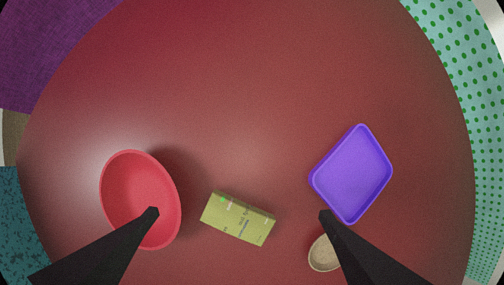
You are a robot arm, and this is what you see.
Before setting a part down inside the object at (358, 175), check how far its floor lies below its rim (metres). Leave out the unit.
0.008
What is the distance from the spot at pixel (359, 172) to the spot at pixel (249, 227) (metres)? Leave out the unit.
0.118
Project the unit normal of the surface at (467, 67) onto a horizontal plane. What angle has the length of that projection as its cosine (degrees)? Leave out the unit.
0
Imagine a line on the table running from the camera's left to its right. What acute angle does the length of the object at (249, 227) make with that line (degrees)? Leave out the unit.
26
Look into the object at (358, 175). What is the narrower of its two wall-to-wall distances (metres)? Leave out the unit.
0.069
